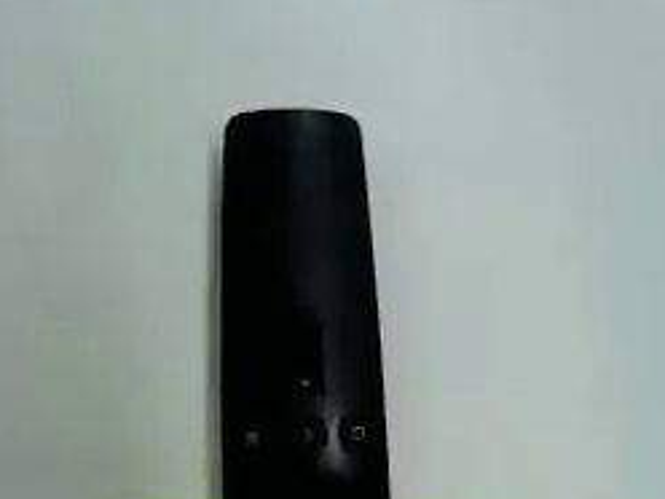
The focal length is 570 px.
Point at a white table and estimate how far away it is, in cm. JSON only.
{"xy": [583, 30], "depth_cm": 18.1}
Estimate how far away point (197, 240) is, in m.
0.151
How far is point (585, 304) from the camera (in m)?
0.145
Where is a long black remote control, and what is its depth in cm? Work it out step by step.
Pixel: (304, 384)
Edges: (220, 415), (383, 410)
Apparent size = sqrt((383 - 220)**2 + (415 - 410)**2) = 163 px
Real size ~ 3.7 cm
Distance = focal length * real size / apparent size = 570 * 3.7 / 163 = 12.9 cm
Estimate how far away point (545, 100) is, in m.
0.169
